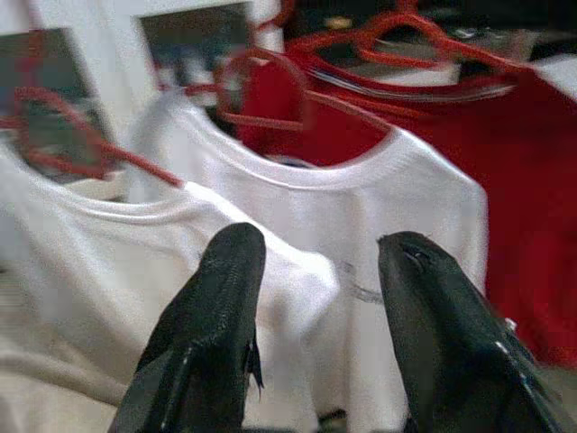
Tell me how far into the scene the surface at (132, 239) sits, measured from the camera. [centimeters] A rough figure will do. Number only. 28
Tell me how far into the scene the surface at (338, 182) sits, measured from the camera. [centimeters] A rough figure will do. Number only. 30
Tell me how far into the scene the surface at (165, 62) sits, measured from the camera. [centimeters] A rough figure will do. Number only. 85
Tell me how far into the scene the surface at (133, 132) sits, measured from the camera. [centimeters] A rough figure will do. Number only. 33
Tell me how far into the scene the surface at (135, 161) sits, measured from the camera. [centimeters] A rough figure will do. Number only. 23
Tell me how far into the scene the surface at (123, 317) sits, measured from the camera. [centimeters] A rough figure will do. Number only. 35
